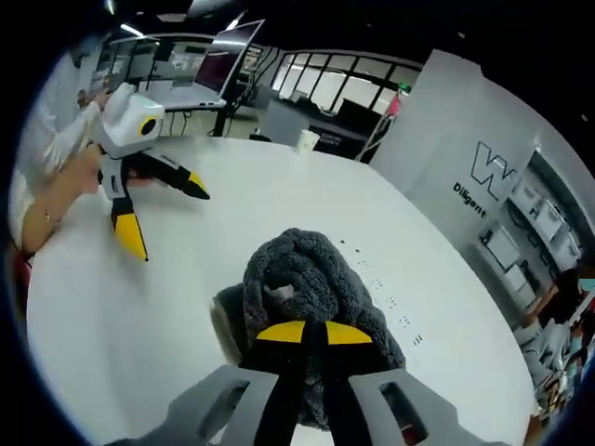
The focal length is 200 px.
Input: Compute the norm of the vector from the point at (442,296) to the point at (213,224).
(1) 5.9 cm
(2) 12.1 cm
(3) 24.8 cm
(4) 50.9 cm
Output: (4) 50.9 cm
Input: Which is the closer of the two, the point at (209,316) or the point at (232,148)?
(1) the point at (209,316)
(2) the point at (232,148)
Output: (1) the point at (209,316)
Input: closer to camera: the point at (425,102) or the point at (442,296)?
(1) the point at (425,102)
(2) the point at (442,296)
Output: (2) the point at (442,296)
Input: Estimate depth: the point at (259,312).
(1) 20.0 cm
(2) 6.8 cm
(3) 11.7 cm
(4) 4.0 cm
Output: (3) 11.7 cm
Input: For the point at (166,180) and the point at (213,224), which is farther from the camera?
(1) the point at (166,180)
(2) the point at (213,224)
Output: (2) the point at (213,224)
